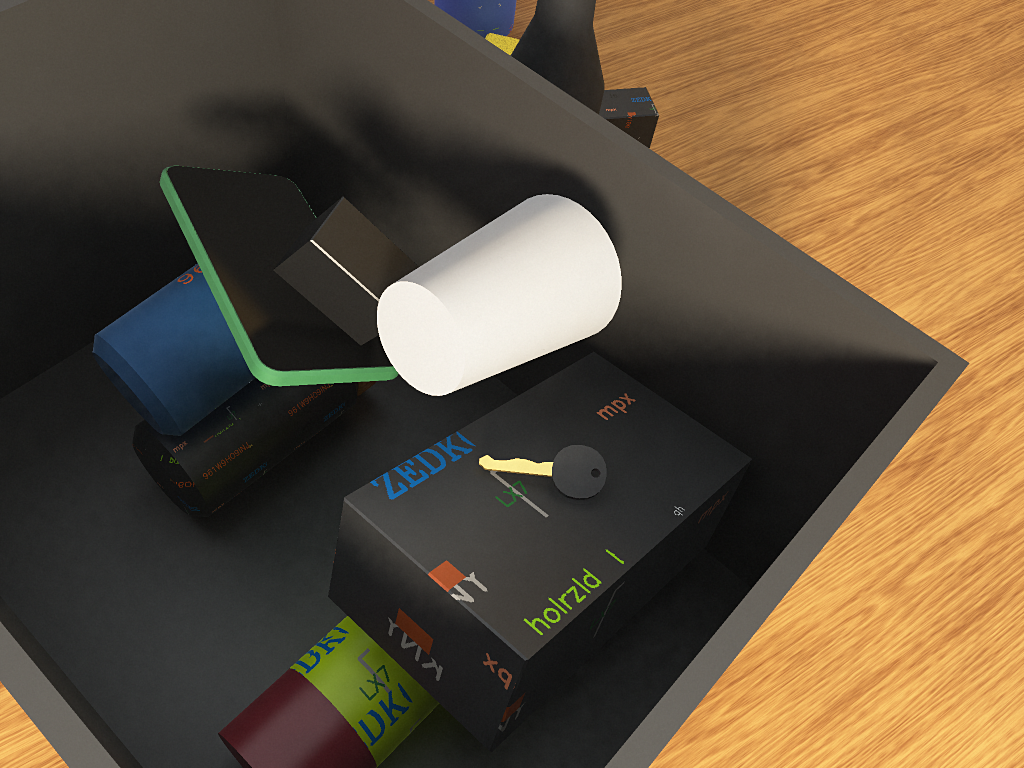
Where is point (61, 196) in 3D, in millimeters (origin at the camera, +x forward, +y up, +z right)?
(486, 97, -232)

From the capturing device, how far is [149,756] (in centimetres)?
44.4

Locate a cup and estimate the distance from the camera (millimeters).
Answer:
(502, 296), 355 millimeters

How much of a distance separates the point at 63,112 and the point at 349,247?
18.8 centimetres

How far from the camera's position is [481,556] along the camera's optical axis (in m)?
0.36

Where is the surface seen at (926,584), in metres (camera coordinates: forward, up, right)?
(0.541, -0.115, 0.237)

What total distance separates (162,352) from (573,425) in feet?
0.62

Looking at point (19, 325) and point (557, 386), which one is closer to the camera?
point (557, 386)

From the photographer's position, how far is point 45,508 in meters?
0.51

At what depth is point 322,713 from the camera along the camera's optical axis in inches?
15.96

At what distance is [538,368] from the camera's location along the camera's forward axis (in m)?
0.55

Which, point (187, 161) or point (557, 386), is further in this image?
point (187, 161)

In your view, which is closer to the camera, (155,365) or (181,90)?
(155,365)

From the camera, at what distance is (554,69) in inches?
20.15

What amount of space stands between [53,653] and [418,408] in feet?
0.76

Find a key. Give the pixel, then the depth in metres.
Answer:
(561, 470), 0.396 metres

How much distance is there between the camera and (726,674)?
498 millimetres

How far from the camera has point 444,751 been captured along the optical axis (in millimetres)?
459

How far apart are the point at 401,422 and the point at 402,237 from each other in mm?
111
